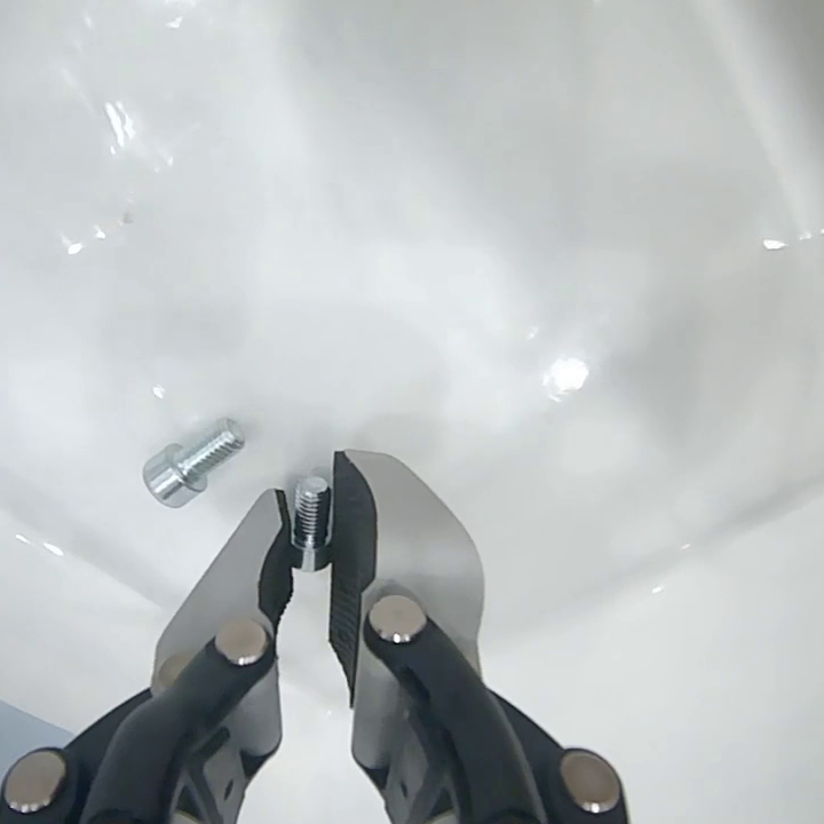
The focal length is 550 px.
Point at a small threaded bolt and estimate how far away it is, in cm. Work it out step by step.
Position in the image: (313, 490)
Edge pixels: (310, 571), (312, 474)
Span in pixels = sqrt((312 - 310)^2 + (571 - 474)^2) = 97 px
Actual span: about 2.2 cm
Distance from the camera = focal length * actual span / span in pixels = 550 * 2.2 / 97 = 12.5 cm
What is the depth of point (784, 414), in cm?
11.0
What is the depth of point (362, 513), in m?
0.106
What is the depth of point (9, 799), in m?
0.066
